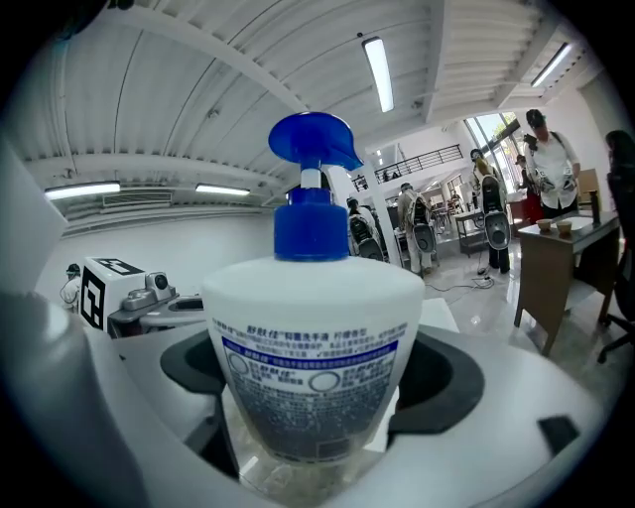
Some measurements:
Question: Need depth of the point at [384, 178] from the camera. I need it in feet.
Answer: 25.3 ft

Question: So how far away from us is the point at [381, 222] in this picture? I need it in feet.
Answer: 9.2 ft

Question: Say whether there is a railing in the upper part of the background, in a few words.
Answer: Yes, there is.

Question: Checking: how far is the point at [235, 167] from my camera right now? I need it in feet.
Answer: 8.0 ft

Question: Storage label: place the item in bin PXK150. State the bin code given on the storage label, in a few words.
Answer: Bin PXK150

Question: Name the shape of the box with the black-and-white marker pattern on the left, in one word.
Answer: Cube

Question: What distance separates the point at [189, 186] from the camera? I need it in feet.
Answer: 7.3 ft

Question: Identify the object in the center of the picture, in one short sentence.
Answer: It is a white pump bottle with a blue top.

